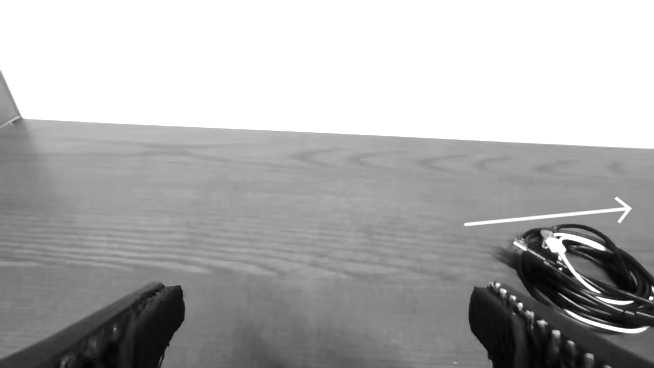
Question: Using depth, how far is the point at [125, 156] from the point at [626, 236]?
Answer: 68.5cm

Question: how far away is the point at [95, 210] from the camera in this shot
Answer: 38.5cm

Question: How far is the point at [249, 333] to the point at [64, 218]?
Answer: 27.0cm

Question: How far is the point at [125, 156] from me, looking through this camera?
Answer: 49.8cm

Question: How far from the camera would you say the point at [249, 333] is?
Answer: 26.3cm

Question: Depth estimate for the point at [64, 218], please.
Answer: 37.0cm

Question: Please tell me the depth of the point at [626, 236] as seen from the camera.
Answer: 39.7cm

